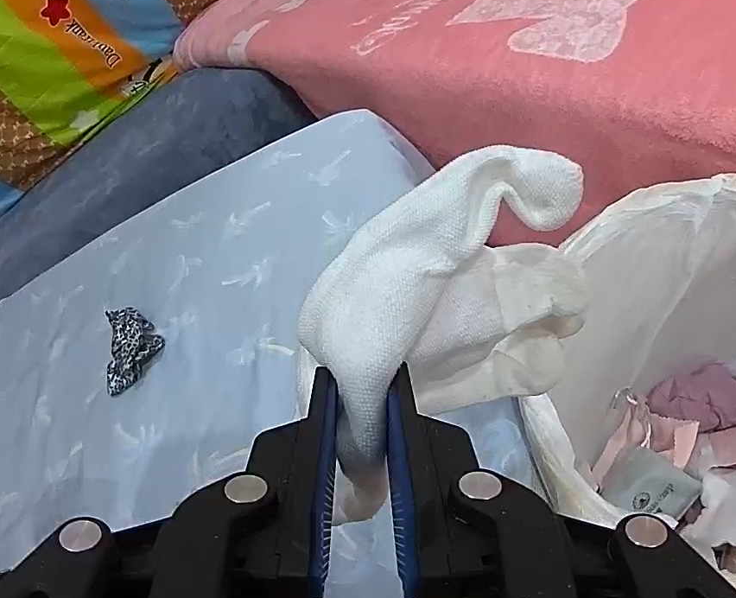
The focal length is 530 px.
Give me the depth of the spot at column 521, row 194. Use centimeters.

Maybe 12.1 cm.

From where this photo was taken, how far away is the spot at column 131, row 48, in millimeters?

I'd estimate 1002 mm.

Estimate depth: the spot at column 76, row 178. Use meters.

It's 0.903 m away.

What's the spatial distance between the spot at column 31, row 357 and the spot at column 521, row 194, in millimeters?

Around 580 mm, point to point.

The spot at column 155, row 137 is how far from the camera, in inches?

Around 33.7 in.

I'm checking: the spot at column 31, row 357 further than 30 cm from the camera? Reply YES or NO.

YES

